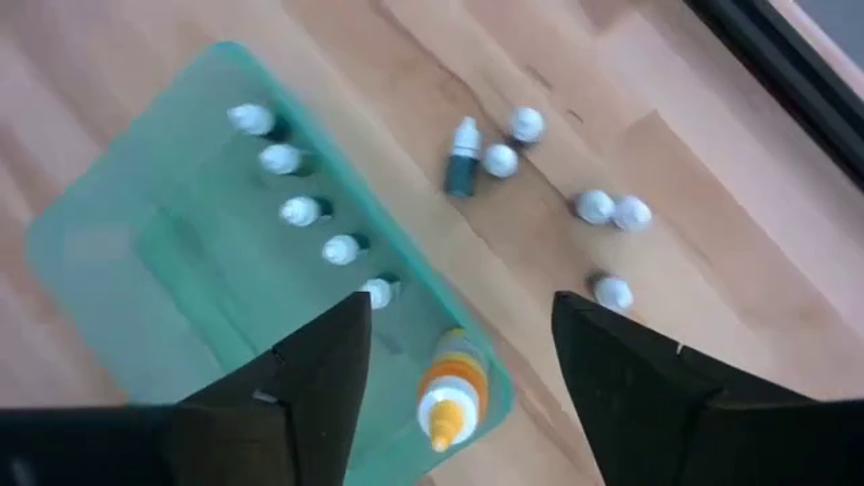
L/R of the cap at x=631, y=218 w.r.t. gripper:
right
L/R of the green tray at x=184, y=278 w.r.t. gripper:
left
L/R of the small white-capped bottle at x=304, y=209 w.r.t. gripper:
left
the green tray approach depth from the fingertips (inches):
7.6
remaining fingertip advance to the cap at x=631, y=218 (inches):
4.9
